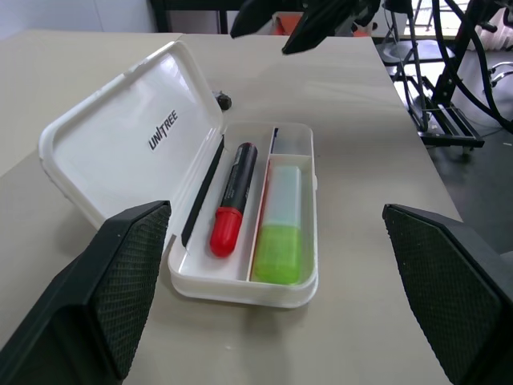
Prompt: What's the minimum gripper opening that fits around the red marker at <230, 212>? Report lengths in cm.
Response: 1.6 centimetres

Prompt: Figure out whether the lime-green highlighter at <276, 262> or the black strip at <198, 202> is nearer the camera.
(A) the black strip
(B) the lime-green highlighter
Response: B

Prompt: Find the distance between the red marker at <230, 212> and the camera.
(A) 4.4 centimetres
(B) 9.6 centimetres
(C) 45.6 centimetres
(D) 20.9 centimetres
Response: D

